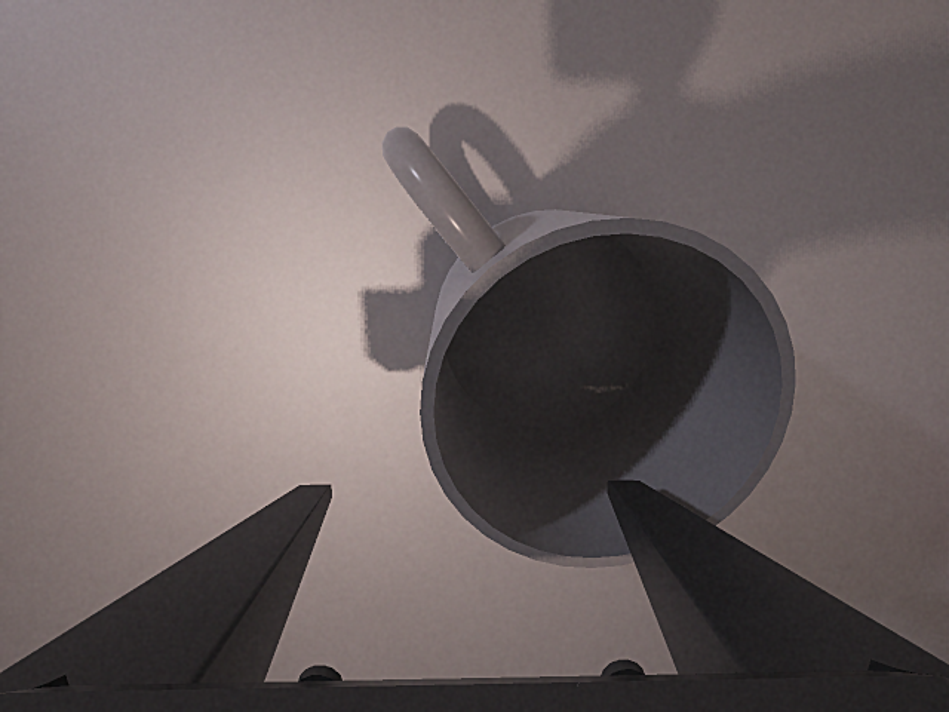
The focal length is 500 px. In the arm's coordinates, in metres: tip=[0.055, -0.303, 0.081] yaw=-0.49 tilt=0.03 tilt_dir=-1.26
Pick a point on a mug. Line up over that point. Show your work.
Mug: at (590, 368)
Spot straight below the gripper: (465, 396)
Gap right in the image ≈ 0.046 m
Gap up in the image ≈ 0.011 m
Image right, in the arm's axes = (cos(yaw), sin(yaw)) = (cos(-0.49), sin(-0.49)) = (0.882, -0.471)
Image up, in the arm's axes = (-sin(yaw), cos(yaw)) = (0.471, 0.882)
Move = gap right * image right + gap up * image up = 0.046 * (0.882, -0.471) + 0.011 * (0.471, 0.882) = (0.046, -0.012) m
New position = tip + move = (0.055, -0.303) + (0.046, -0.012) = (0.101, -0.315) m
Length of the move = sqrt(0.046^2 + (-0.012)^2) = 0.048 m
Lined up already (within 0.02 m)? 0.048 >= 0.02, so no
